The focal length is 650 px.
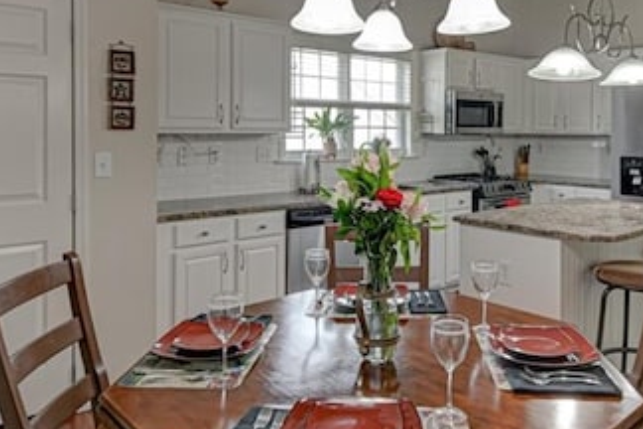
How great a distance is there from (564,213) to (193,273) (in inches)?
83.9

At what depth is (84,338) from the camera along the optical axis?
1826 mm

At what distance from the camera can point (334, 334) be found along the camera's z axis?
1.86m

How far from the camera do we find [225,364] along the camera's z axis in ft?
5.27

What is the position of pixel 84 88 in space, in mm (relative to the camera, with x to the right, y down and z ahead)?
(-1115, -602, 3114)

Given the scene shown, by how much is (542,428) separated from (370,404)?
1.11 feet

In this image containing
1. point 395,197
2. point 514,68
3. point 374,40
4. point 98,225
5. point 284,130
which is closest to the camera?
point 395,197

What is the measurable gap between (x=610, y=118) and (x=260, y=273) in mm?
3772

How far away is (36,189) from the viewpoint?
3058 millimetres

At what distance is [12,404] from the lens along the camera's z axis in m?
1.42

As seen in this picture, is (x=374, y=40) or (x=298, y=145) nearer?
(x=374, y=40)

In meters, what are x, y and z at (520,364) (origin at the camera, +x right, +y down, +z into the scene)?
(0.48, 0.36, 1.56)

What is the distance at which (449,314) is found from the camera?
202 centimetres

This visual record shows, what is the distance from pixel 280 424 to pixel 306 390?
7.6 inches

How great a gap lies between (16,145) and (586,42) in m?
5.37

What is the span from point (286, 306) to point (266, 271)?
81.3 inches

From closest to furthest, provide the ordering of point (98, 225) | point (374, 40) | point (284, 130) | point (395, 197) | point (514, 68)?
point (395, 197), point (374, 40), point (98, 225), point (284, 130), point (514, 68)

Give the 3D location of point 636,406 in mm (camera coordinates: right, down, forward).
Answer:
(658, 398, 1337)

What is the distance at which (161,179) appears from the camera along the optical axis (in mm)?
4382

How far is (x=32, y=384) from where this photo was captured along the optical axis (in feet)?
10.3

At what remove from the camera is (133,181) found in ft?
10.9

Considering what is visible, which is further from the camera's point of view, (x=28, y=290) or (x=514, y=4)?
(x=514, y=4)

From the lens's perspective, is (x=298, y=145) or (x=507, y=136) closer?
(x=298, y=145)
